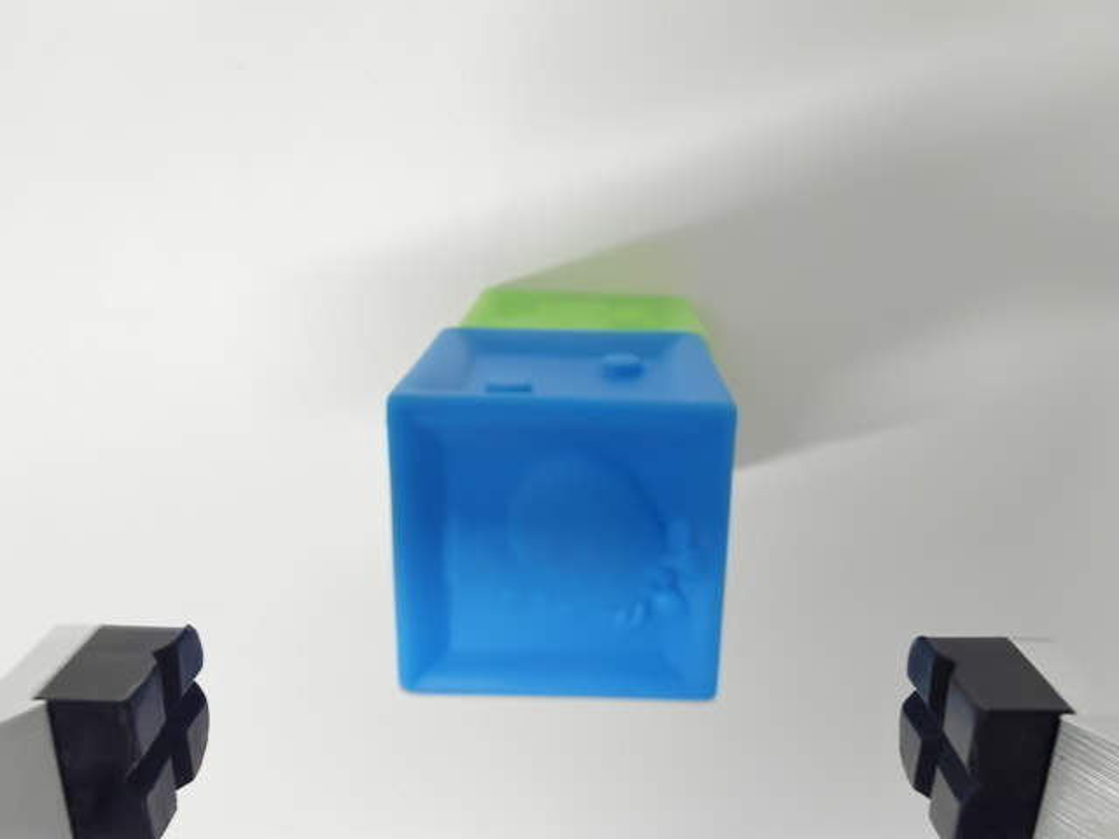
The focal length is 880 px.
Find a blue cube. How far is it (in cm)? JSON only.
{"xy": [565, 458], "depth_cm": 13.8}
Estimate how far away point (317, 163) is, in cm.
22.4
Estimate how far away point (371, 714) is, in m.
0.270
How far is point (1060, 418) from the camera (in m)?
0.241
